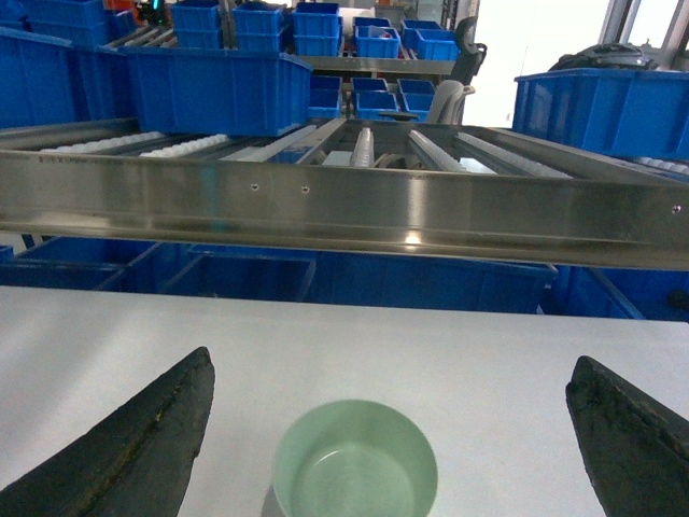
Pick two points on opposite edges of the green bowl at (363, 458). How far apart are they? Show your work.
Real size ≈ 12.3 cm
Edge pixels: (276, 458), (434, 458)
Apparent size = 434 - 276 = 158 px
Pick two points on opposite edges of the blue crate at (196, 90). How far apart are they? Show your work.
Real size ≈ 43.0 cm
Edge pixels: (132, 88), (308, 96)
Apparent size = √((308 - 132)² + (96 - 88)²) = 176 px
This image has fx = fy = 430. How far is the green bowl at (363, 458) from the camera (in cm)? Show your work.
Distance = focal length · real size / apparent size = 430 · 12.3 / 158 = 33.5 cm
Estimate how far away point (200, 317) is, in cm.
53.0
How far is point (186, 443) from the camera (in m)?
0.09
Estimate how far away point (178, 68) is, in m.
0.90
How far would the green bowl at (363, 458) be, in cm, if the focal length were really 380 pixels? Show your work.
Distance = focal length · real size / apparent size = 380 · 12.3 / 158 = 29.6 cm
